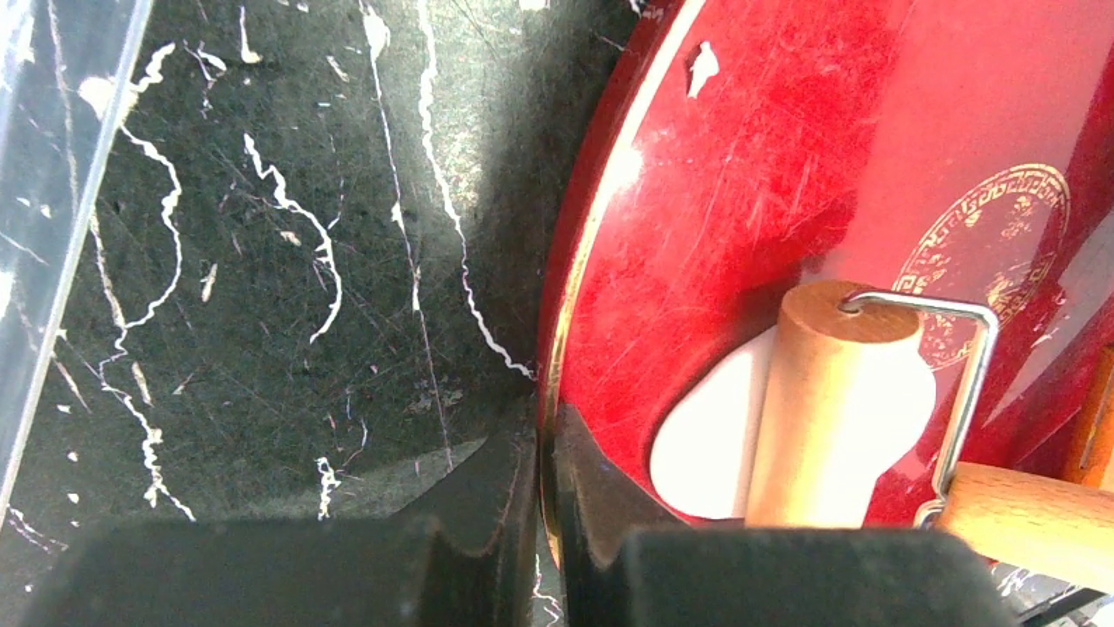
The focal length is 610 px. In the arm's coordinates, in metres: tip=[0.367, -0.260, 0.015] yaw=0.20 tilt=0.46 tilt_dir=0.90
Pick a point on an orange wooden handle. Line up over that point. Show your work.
Orange wooden handle: at (1062, 529)
Spot straight below the gripper: (543, 412)
Offset right in the picture: about 0.106 m
Offset up in the picture: about -0.016 m
Picture right, in the arm's axes = (cos(yaw), sin(yaw)) = (cos(0.20), sin(0.20)) = (0.980, 0.199)
Picture up, in the arm's axes = (-sin(yaw), cos(yaw)) = (-0.199, 0.980)
Move = offset right * picture right + offset up * picture up = 0.106 * (0.980, 0.199) + (-0.016) * (-0.199, 0.980) = (0.107, 0.005) m
Goal = tip + move = (0.367, -0.260) + (0.107, 0.005) = (0.474, -0.255) m
Distance to move = sqrt(0.107^2 + 0.005^2) = 0.107 m
Lined up to begin with (within 0.02 m)? 0.107 >= 0.02, so no
